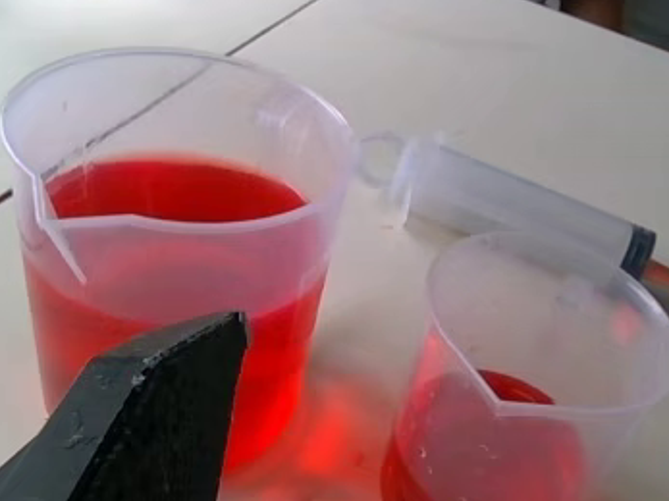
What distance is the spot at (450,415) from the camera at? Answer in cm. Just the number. 20.6
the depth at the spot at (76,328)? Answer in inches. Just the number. 8.2
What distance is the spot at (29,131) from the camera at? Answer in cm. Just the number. 22.0
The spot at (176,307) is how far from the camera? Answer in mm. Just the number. 200
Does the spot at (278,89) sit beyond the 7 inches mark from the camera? yes
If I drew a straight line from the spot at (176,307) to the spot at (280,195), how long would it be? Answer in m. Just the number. 0.073
